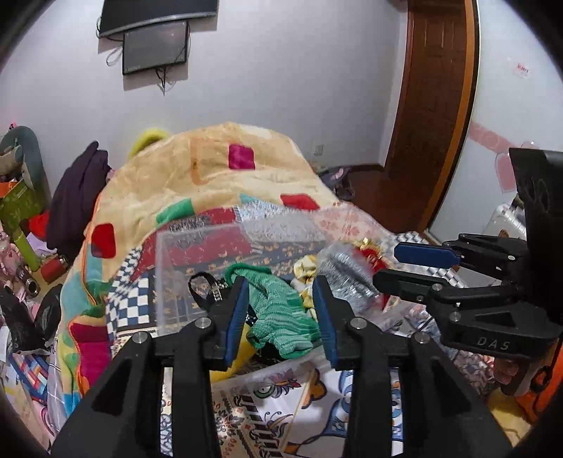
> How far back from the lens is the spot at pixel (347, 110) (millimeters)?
1629 millimeters
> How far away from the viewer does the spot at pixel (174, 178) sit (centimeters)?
55 centimeters
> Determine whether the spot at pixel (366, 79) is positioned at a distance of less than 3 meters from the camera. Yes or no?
yes
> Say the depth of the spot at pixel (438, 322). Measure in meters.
0.08 meters
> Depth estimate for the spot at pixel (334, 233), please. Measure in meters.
0.43 meters
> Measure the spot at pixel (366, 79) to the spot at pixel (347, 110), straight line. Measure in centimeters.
38 centimeters
